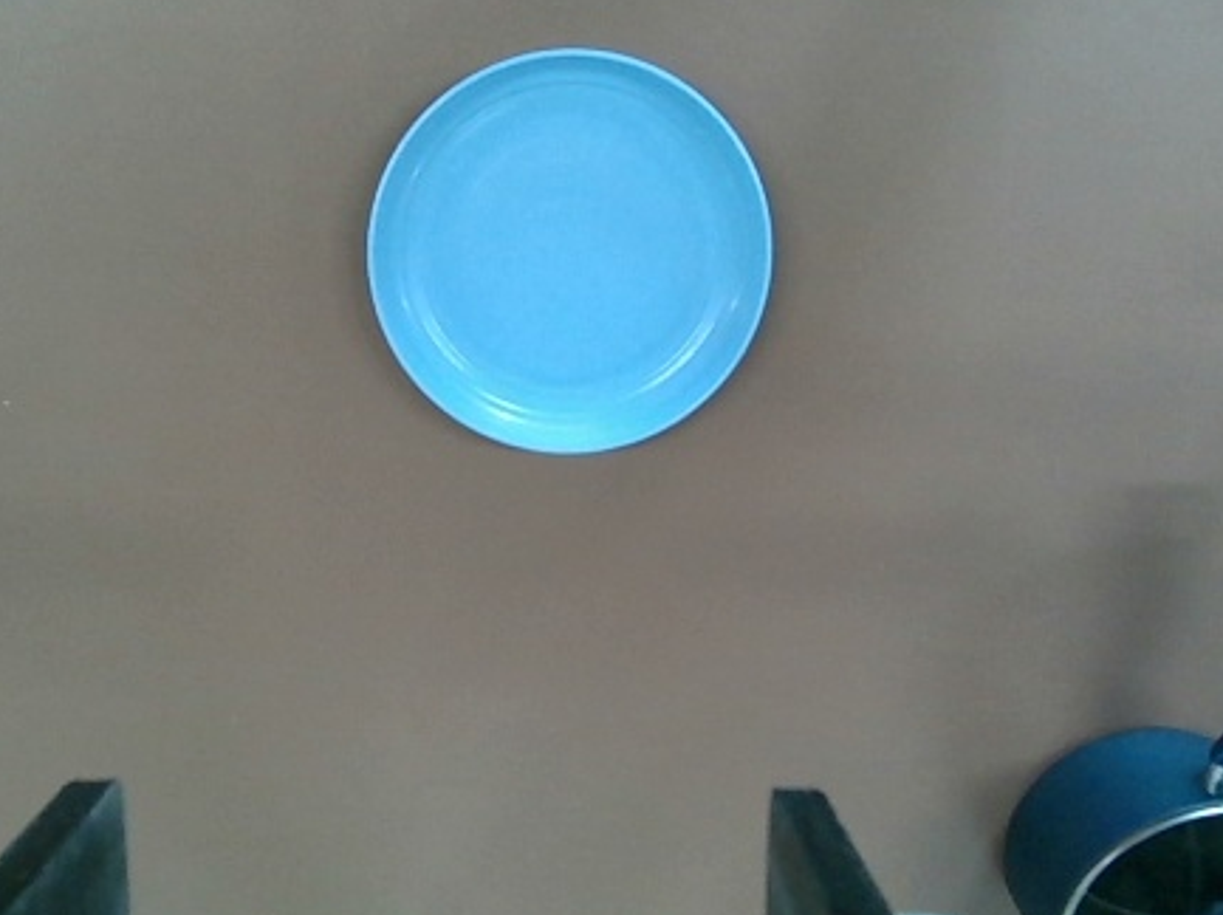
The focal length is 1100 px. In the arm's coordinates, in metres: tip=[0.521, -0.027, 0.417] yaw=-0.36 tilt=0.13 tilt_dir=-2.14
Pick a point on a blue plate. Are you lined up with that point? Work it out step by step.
Blue plate: pixel (569, 249)
Spot straight below the gripper: (522, 335)
Error right in the picture ~ 0.024 m
Error up in the picture ~ 0.043 m
Picture right, in the arm's axes = (cos(yaw), sin(yaw)) = (cos(-0.36), sin(-0.36)) = (0.936, -0.352)
Picture up, in the arm's axes = (-sin(yaw), cos(yaw)) = (0.352, 0.936)
Move = error right * picture right + error up * picture up = 0.024 * (0.936, -0.352) + 0.043 * (0.352, 0.936) = (0.038, 0.032) m
New position = tip + move = (0.521, -0.027) + (0.038, 0.032) = (0.559, 0.005) m
Length of the move = sqrt(0.038**2 + 0.032**2) = 0.050 m
Lined up (within 0.02 m)? 0.050 >= 0.02, so no
